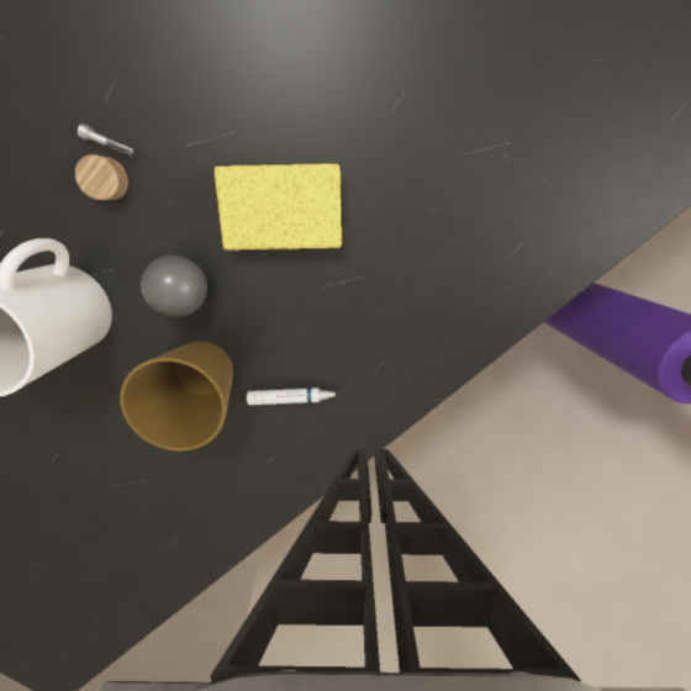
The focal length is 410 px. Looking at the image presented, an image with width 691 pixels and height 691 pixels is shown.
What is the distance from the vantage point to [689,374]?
0.41 m

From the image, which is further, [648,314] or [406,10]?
[648,314]

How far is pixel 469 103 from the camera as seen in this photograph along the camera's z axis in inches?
14.01

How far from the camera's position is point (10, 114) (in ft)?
1.17

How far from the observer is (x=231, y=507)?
50.0 centimetres

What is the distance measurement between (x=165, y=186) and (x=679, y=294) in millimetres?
846

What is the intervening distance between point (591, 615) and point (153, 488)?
53.8 centimetres

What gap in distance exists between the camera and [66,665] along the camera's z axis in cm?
59.1

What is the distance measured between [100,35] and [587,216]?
0.46 metres

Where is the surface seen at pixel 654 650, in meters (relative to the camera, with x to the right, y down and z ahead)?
(0.315, 0.311, 0.415)

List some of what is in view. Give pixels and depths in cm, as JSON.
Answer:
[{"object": "cup", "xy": [179, 396], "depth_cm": 42.8}, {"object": "mug", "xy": [46, 314], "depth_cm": 32.8}, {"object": "marker", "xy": [289, 396], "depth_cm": 43.4}, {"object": "ball", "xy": [174, 285], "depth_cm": 35.2}, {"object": "bolt", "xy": [104, 141], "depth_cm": 35.4}, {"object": "cylinder", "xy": [101, 178], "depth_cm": 35.4}]

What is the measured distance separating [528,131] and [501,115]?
0.03 meters

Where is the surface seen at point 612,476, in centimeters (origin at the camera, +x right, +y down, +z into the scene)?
(37.9, 18.6, 57.8)

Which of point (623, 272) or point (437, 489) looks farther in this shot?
point (623, 272)

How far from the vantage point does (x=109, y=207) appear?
0.38 m

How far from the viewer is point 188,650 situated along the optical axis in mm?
1926

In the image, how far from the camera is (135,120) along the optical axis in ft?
1.17

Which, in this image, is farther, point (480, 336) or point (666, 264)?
point (666, 264)
